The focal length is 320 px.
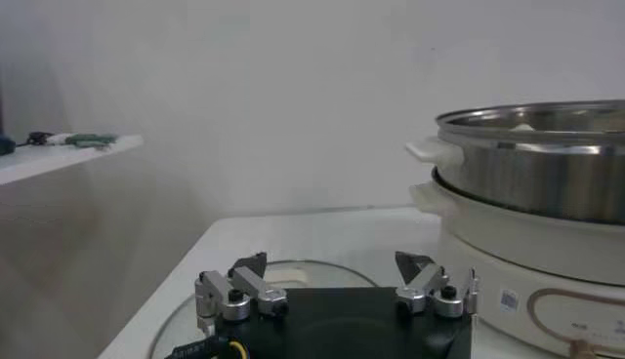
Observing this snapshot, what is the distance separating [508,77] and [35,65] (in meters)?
0.961

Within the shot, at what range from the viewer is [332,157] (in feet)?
2.265

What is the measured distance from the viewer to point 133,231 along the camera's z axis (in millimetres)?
759

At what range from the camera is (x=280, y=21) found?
24.23 inches

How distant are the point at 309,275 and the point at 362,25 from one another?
46.9cm

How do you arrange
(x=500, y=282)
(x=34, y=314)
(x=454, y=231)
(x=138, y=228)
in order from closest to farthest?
(x=500, y=282)
(x=454, y=231)
(x=138, y=228)
(x=34, y=314)

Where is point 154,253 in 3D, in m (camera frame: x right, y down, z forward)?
(-0.391, 0.171, 0.775)

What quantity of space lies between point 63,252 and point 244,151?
530 millimetres

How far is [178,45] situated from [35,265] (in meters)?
0.663

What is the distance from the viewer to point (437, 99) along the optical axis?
25.43 inches

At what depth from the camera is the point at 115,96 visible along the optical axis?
670 millimetres

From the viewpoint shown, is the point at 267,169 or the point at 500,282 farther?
the point at 267,169

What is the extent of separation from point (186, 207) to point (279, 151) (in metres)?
0.257

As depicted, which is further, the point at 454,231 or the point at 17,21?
the point at 17,21

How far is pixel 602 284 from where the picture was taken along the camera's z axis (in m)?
0.258

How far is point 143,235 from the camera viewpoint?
0.761 metres

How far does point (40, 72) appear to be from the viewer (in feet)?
2.169

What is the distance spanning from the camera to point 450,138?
0.340 meters

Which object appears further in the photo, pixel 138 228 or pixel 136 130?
pixel 138 228

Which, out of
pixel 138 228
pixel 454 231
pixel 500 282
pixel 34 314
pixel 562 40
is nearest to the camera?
pixel 500 282

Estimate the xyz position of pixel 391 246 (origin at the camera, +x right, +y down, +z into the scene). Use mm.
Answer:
(129, 109, 549)

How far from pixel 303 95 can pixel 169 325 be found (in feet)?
1.533

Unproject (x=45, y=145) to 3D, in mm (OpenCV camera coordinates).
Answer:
(-451, -61, 529)
